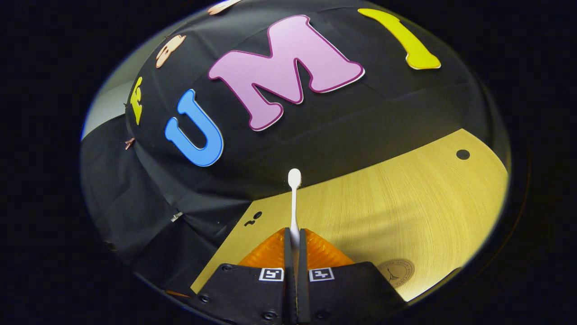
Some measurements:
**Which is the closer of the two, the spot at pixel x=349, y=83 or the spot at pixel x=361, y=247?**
the spot at pixel x=361, y=247

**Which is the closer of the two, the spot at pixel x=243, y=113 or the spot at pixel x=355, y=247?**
the spot at pixel x=355, y=247

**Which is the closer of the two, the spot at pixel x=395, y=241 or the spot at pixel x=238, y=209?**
the spot at pixel x=395, y=241

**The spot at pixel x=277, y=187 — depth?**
62.9cm

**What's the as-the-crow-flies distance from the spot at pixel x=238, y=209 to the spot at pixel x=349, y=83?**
85.9cm

